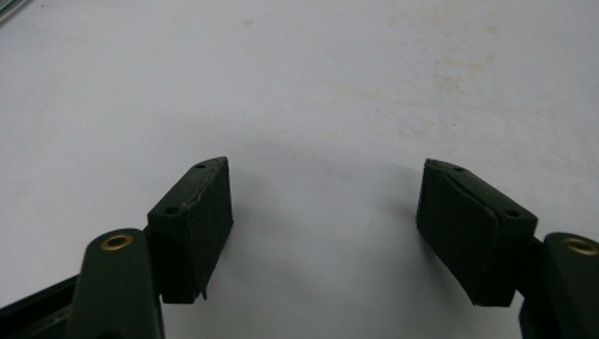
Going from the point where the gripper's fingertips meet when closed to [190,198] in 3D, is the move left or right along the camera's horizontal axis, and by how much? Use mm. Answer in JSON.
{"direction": "left", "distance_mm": 34}

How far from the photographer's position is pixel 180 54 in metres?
0.147

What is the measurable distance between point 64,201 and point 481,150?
6.34 inches

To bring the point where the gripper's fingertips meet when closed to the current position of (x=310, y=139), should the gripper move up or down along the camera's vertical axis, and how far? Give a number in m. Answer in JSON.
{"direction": "up", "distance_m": 0.019}

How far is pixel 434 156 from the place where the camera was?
0.123 metres

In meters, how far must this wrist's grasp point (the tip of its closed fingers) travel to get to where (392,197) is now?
0.026

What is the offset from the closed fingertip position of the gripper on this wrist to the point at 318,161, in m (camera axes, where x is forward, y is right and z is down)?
(0.008, -0.001, -0.009)

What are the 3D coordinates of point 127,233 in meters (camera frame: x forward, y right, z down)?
(0.066, -0.037, 0.014)

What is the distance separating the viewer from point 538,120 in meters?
0.133

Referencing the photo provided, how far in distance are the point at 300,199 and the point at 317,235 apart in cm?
1.4

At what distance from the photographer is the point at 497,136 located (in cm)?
12.9

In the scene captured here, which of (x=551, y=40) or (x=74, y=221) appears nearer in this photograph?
(x=74, y=221)

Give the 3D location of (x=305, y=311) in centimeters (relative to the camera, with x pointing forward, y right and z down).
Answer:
(9.5, 0.2, 4.4)

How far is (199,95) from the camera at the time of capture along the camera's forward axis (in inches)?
5.33

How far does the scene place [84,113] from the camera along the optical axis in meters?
0.129

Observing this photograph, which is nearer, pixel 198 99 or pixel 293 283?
pixel 293 283

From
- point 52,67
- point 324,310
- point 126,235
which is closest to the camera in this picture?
point 126,235

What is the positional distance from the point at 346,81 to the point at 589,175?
0.104 meters

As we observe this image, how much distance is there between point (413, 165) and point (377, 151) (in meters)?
0.015

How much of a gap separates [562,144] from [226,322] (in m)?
0.148

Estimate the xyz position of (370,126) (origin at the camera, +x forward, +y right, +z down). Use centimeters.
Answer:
(12.9, 3.0, -1.8)

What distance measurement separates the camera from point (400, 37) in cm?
15.7

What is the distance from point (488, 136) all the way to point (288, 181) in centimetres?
8.6

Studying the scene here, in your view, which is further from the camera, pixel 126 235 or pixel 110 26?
pixel 110 26

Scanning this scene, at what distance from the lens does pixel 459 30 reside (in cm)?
16.1

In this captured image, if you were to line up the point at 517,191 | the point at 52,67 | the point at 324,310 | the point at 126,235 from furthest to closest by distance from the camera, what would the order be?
the point at 52,67, the point at 517,191, the point at 324,310, the point at 126,235

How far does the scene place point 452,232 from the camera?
7.6 cm
